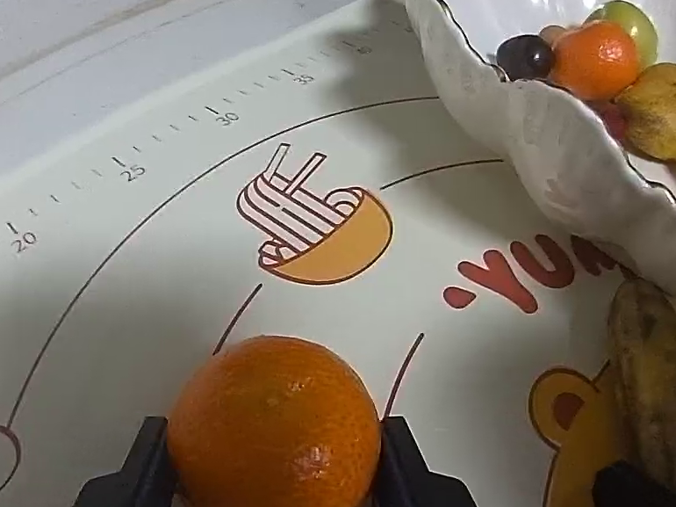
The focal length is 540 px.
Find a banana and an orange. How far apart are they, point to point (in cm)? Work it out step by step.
Banana: pixel (662, 395), depth: about 11.3 cm
Orange: pixel (271, 431), depth: about 9.7 cm
Offset in the image plane: about 10.2 cm
Depth offset = 11.3 - 9.7 = 1.6 cm
Distance = sqrt(offset in the image plane^2 + depth offset^2) = sqrt(10.2^2 + 1.6^2) = 10.3 cm
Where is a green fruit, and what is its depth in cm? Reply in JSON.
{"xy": [632, 18], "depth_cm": 21.8}
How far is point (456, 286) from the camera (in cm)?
16.6
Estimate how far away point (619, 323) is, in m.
0.133
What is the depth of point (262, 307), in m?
0.159
